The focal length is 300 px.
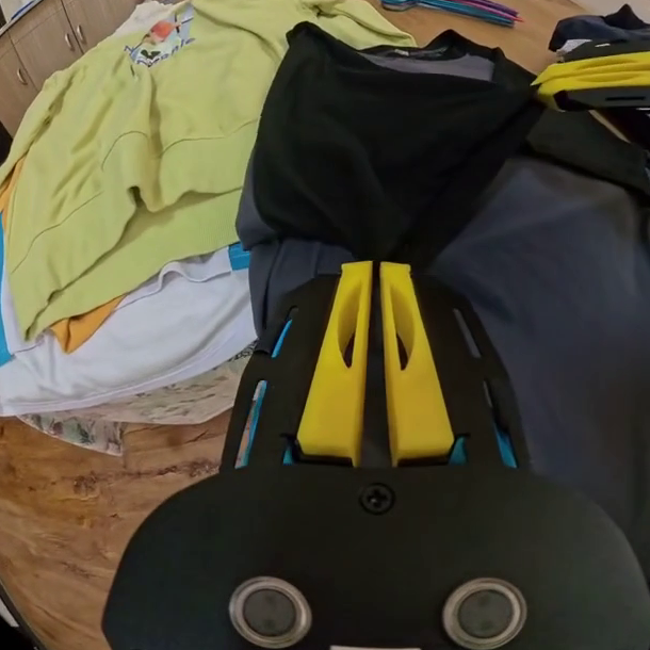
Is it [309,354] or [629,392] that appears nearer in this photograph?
[309,354]

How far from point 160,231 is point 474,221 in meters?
0.27

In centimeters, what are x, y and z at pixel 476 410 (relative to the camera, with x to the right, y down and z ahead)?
(3.6, 2.3, 6.7)

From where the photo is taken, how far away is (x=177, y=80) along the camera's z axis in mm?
261

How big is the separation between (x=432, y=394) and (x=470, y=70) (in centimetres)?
47.2

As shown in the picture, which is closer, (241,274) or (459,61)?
(241,274)

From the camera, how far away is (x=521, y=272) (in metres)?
0.20

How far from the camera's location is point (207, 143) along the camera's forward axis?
0.24m

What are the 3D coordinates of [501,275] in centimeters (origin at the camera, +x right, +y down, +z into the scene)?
(13.5, -3.5, 20.2)

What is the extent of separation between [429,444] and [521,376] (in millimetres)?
161

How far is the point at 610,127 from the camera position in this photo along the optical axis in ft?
0.82

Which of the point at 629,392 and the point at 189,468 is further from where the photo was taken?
the point at 189,468

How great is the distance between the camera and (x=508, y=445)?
6.1cm

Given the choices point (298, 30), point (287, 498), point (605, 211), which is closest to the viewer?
point (287, 498)

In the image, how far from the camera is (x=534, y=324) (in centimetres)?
19.0

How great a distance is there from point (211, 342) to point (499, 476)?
0.22 metres

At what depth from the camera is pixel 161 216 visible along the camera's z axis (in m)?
0.24

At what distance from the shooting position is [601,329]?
0.592 ft

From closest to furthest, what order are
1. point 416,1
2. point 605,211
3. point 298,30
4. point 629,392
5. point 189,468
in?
point 629,392, point 605,211, point 298,30, point 416,1, point 189,468

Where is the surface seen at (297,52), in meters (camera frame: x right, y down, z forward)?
(-0.050, -0.306, 0.255)

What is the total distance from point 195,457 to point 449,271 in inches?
32.69

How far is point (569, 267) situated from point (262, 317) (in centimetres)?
25.3

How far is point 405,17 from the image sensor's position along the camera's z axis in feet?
1.27
